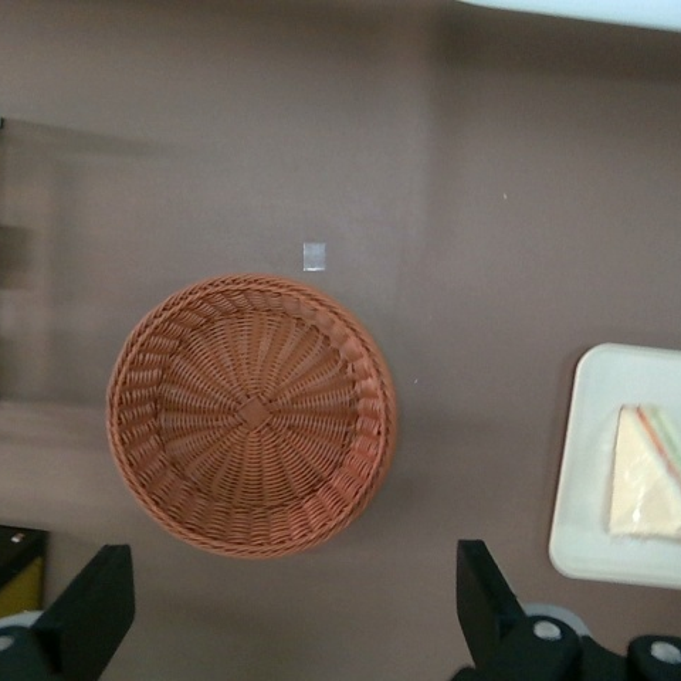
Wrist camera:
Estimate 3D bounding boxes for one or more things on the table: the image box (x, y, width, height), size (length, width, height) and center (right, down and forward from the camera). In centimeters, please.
round brown wicker basket: [108, 274, 288, 284], [28.4, 28.3, 5.9], [-9.2, 7.8, 58.4] cm

